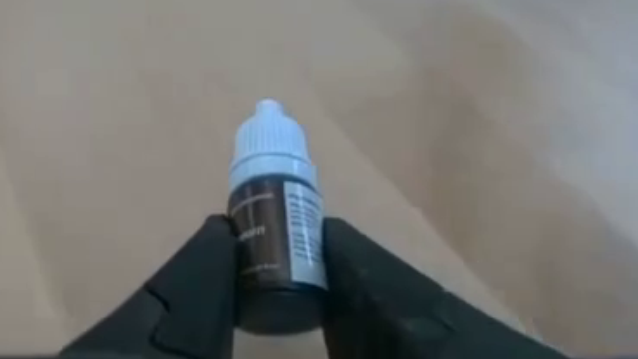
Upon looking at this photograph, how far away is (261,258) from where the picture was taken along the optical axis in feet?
0.301

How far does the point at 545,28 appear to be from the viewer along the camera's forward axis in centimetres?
24.3

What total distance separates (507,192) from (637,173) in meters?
0.047

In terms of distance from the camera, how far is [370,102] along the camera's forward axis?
188mm

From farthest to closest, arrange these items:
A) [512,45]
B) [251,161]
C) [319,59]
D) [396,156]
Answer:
[512,45] → [319,59] → [396,156] → [251,161]

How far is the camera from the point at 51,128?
0.152m

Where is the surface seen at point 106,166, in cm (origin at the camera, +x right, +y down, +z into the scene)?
(-5.8, -0.3, 14.7)

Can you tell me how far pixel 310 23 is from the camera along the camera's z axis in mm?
214

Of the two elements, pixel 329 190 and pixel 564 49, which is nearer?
pixel 329 190

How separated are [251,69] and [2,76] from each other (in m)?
0.081

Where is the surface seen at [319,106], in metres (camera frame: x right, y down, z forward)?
(-0.001, -0.024, 0.182)

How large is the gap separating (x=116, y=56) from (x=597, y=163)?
0.516 ft

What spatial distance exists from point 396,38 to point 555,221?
0.291ft

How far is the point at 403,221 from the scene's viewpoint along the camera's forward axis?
0.513 ft

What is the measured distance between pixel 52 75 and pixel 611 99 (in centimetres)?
19.2

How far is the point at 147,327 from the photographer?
0.209ft

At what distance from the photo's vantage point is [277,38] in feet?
0.666

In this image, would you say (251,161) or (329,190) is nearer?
(251,161)

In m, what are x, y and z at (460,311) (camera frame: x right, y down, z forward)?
(0.017, 0.016, 0.074)

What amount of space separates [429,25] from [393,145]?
75mm

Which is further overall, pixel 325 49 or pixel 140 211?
pixel 325 49

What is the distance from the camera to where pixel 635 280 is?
0.523 feet

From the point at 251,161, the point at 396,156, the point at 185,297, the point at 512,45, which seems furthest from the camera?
the point at 512,45
